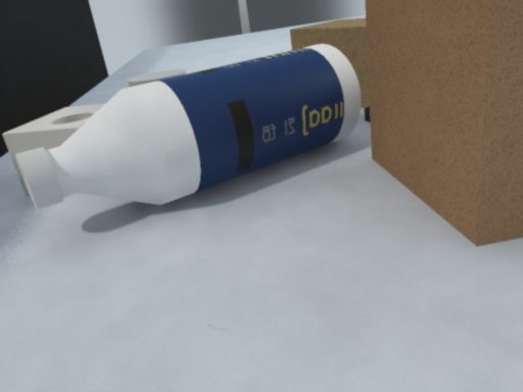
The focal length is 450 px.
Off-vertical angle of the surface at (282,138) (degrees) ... 17
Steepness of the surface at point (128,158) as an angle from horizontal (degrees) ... 82
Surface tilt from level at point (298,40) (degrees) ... 90
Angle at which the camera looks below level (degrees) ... 23
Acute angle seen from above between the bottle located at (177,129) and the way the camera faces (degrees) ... 60
